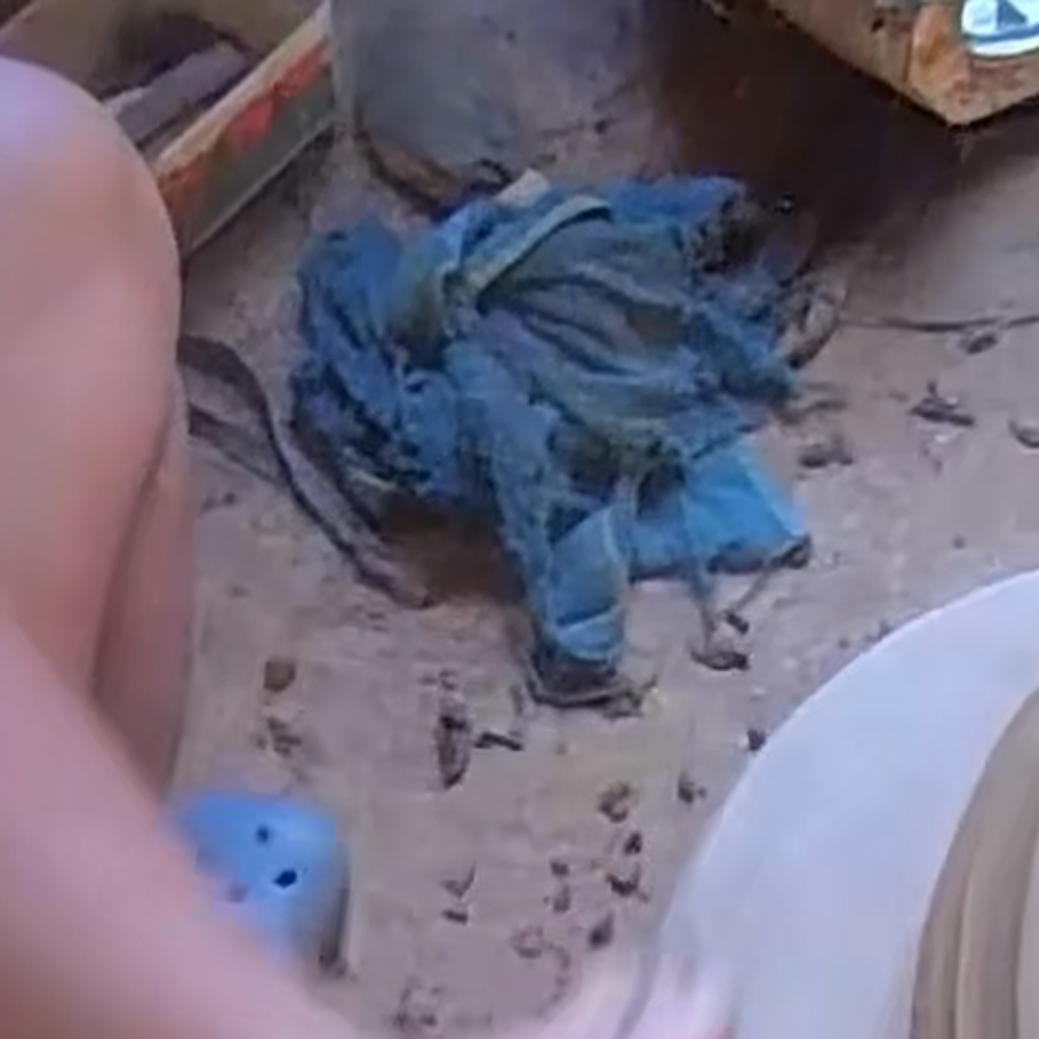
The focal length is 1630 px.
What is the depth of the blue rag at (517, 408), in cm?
85.6
